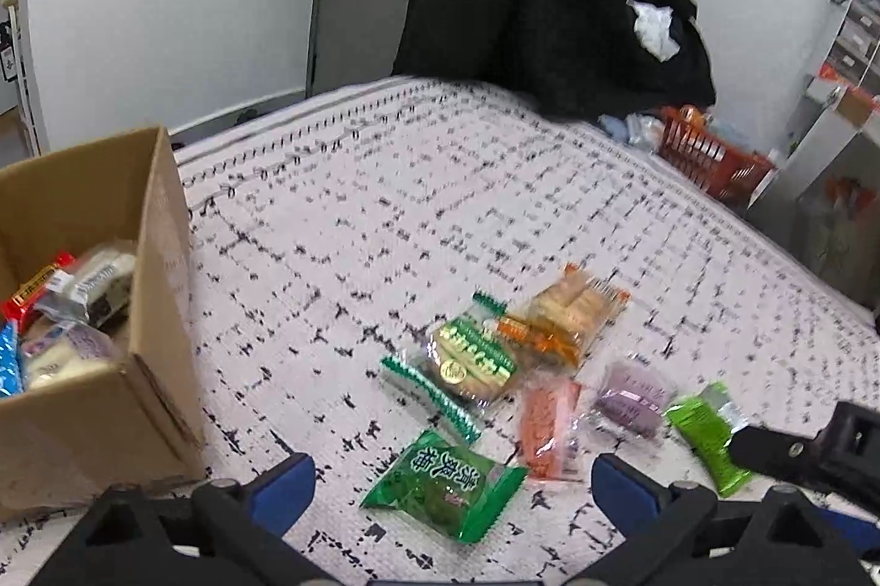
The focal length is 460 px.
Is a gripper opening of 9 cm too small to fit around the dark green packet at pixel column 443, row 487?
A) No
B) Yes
A
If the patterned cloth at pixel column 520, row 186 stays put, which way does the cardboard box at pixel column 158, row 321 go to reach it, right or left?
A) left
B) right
B
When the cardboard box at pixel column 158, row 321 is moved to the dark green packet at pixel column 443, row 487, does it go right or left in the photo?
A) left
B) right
B
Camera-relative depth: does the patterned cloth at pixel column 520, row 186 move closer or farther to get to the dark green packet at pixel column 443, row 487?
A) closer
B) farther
A
